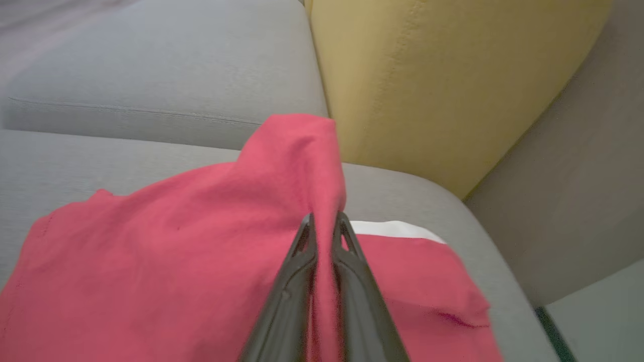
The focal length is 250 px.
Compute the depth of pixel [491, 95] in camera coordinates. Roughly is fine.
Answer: 14 inches.
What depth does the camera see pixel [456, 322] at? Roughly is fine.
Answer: 7 inches.
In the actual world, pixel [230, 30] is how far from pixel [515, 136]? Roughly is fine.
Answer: 26 inches.
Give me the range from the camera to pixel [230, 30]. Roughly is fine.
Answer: 23 inches.
